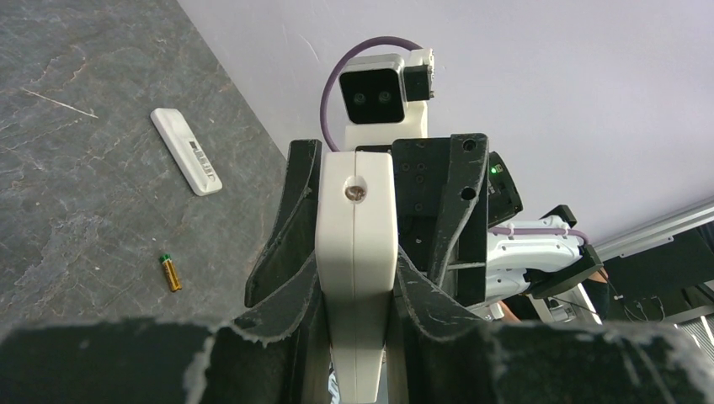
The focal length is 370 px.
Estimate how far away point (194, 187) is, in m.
0.49
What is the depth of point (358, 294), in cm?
10.0
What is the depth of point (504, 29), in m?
0.65
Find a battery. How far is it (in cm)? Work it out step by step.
Pixel: (169, 269)
Endpoints: (164, 255), (176, 290)
Apparent size = √((176 - 164)² + (290 - 255)²) = 37 px
Actual size ≈ 4.2 cm
Depth = focal length × actual size / apparent size = 370 × 4.2 / 37 = 42.0 cm
